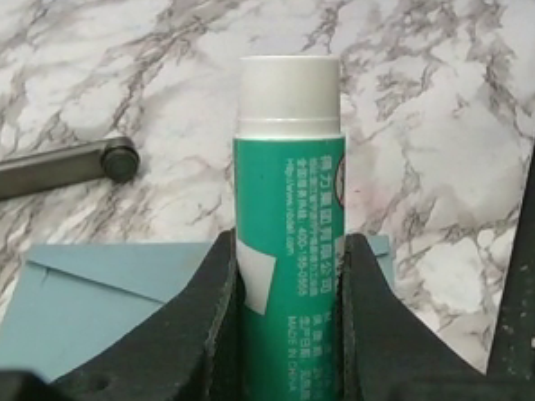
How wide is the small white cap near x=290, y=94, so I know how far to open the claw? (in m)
roughly 0.017 metres
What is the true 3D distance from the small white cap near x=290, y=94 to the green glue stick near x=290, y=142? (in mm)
Roughly 8 millimetres in a straight line.
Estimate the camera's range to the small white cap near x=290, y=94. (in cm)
Estimated at 11.5 centimetres.
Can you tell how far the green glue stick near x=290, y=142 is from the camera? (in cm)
It's about 11.5 centimetres away.
